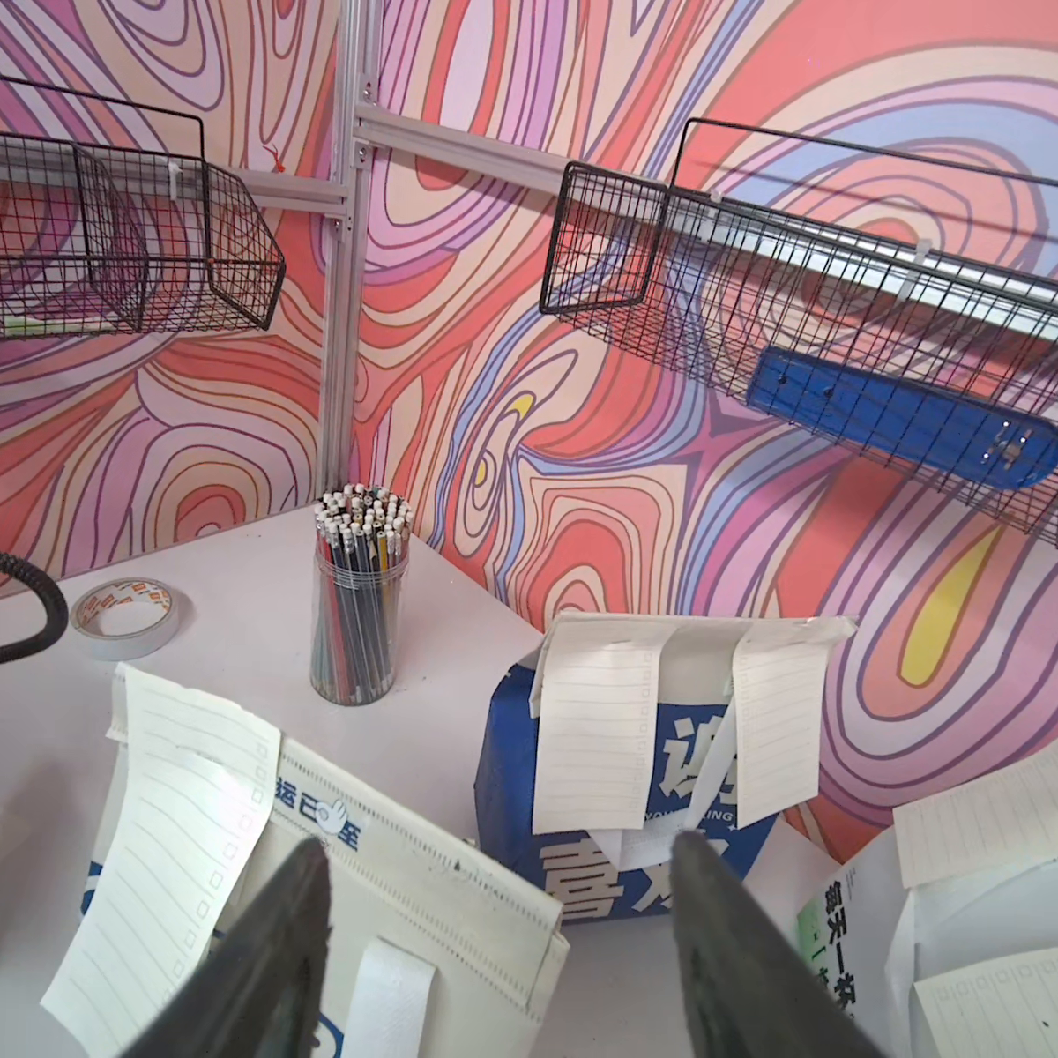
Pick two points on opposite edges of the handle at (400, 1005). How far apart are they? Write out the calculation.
Physical span ≈ 2.6 cm
Edges: (352, 996), (427, 1011)
Span in the image = √((427 - 352)² + (1011 - 996)²) = 76 px
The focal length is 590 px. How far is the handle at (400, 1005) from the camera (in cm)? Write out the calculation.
Distance = focal length × physical span / span in the image = 590 × 2.6 / 76 = 20.2 cm
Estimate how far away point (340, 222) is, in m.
0.747
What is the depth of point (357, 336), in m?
0.830
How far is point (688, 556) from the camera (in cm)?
60.5
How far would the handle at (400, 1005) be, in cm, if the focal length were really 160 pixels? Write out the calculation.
Distance = focal length × physical span / span in the image = 160 × 2.6 / 76 = 5.5 cm
